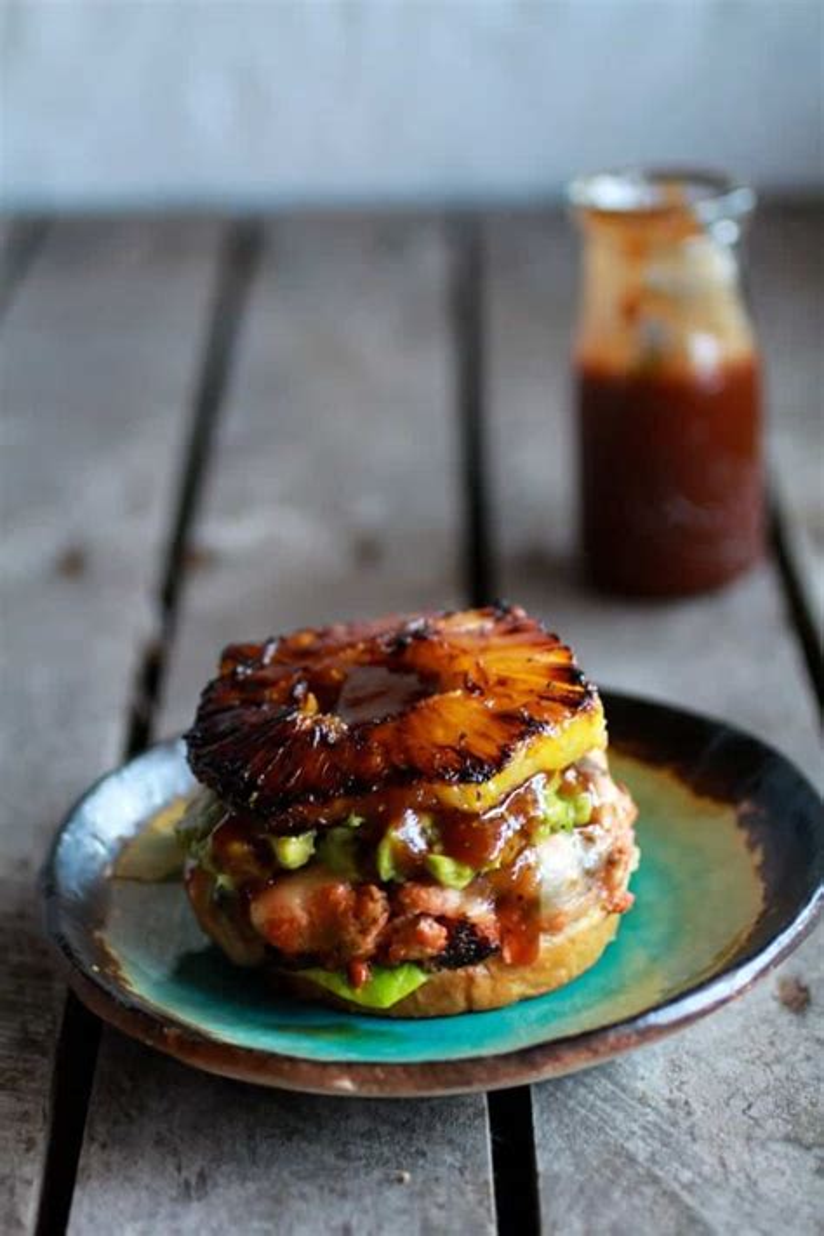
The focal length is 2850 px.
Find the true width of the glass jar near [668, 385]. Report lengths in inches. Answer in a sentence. The true width of the glass jar near [668, 385] is 2.4 in.
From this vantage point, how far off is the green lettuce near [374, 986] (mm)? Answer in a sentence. The green lettuce near [374, 986] lies at roughly 642 mm from the camera.
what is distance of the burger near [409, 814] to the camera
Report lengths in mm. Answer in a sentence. The depth of the burger near [409, 814] is 638 mm.
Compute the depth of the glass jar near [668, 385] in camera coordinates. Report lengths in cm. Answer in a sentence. The glass jar near [668, 385] is at a depth of 95.9 cm.
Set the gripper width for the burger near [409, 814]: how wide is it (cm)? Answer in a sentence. The width of the burger near [409, 814] is 10.0 cm.
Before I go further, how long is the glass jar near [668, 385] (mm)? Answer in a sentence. End to end, the glass jar near [668, 385] spans about 143 mm.
